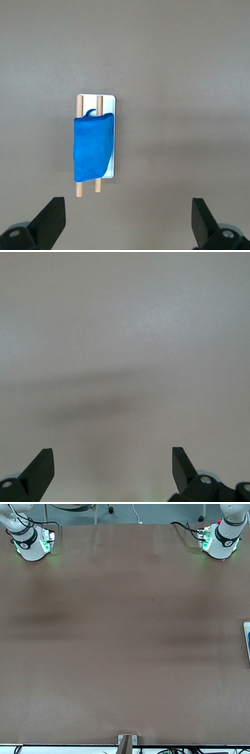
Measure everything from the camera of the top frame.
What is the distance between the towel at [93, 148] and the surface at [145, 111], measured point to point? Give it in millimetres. 195 millimetres
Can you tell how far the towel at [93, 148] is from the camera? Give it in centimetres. 50.9 centimetres
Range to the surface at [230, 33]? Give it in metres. 0.588 metres
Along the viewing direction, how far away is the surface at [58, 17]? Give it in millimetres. 594 millimetres
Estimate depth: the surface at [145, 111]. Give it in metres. 0.619 metres
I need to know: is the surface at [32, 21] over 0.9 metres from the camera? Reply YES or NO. NO
